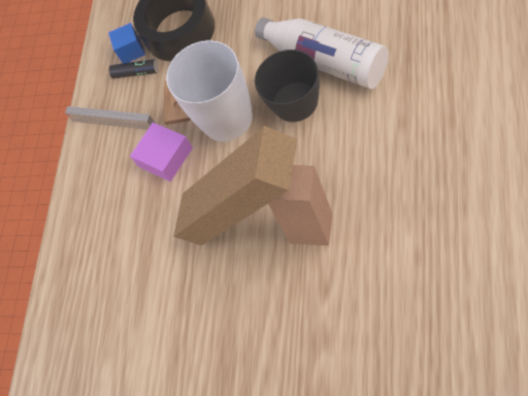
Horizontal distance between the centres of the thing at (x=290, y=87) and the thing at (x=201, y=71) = 9.7 centimetres
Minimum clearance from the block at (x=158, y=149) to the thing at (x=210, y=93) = 2.1 centimetres
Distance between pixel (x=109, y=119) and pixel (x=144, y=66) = 9.5 centimetres
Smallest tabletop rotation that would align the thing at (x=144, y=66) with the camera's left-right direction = 1 deg
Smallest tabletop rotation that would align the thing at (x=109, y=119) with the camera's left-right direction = 14 deg
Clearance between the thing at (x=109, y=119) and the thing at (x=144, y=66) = 6.2 centimetres
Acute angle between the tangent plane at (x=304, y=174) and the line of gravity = 90 deg
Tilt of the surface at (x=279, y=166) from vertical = 49 deg
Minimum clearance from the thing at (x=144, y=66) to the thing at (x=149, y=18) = 0.8 centimetres
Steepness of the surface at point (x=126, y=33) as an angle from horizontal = 0 deg
